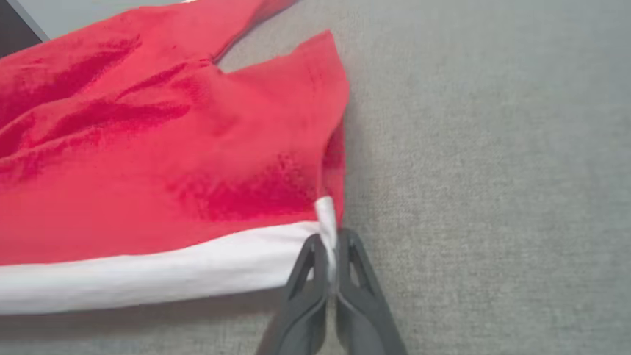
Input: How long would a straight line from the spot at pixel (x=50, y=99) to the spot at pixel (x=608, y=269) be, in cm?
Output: The vector from the spot at pixel (x=50, y=99) to the spot at pixel (x=608, y=269) has a length of 32.3 centimeters.
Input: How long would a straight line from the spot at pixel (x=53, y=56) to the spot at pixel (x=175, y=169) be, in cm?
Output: The vector from the spot at pixel (x=53, y=56) to the spot at pixel (x=175, y=169) has a length of 18.0 centimeters.
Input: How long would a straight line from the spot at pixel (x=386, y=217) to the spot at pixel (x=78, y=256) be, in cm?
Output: The vector from the spot at pixel (x=386, y=217) to the spot at pixel (x=78, y=256) has a length of 12.7 centimeters.
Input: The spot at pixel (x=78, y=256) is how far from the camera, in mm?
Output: The camera is separated from the spot at pixel (x=78, y=256) by 150 millimeters.
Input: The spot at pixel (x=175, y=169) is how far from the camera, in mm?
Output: The spot at pixel (x=175, y=169) lies at roughly 172 millimeters from the camera.
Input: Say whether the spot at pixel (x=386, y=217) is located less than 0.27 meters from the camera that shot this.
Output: yes
